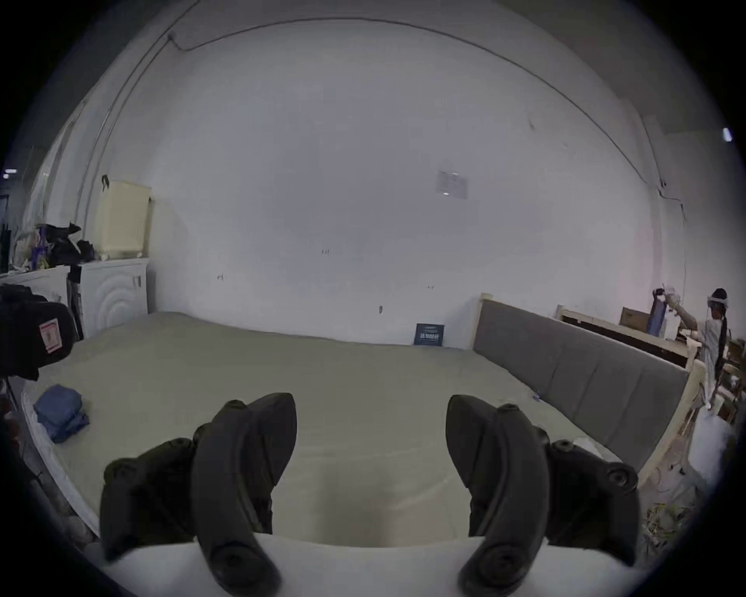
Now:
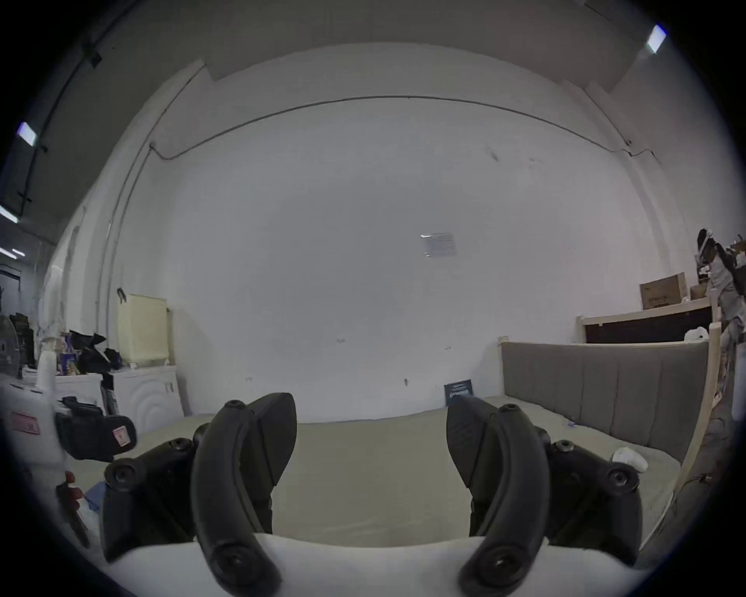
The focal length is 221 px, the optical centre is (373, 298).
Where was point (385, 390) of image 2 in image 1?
[359, 313]
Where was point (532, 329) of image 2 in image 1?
[514, 298]
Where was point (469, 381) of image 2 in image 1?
[441, 327]
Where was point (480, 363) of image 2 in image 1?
[457, 313]
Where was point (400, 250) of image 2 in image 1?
[410, 178]
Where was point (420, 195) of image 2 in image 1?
[445, 132]
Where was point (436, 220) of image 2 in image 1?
[455, 161]
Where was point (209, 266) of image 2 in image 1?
[203, 156]
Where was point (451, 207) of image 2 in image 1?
[473, 154]
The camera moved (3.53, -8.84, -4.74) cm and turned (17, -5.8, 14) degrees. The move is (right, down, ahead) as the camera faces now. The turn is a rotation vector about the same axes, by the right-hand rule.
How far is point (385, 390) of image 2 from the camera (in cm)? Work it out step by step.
Same point in image 1: (359, 313)
Lens distortion: small
With the camera's turn undone = (359, 313) rotated by (-17, 5.8, -14) degrees = (394, 382)
Shift in x = 394 - 385 = 9 px, too small to triangulate
Estimated depth ≈ 118.4 cm
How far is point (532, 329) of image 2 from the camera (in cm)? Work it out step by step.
Same point in image 1: (514, 298)
Lens distortion: too large to triangulate
Estimated depth ≈ 122.3 cm
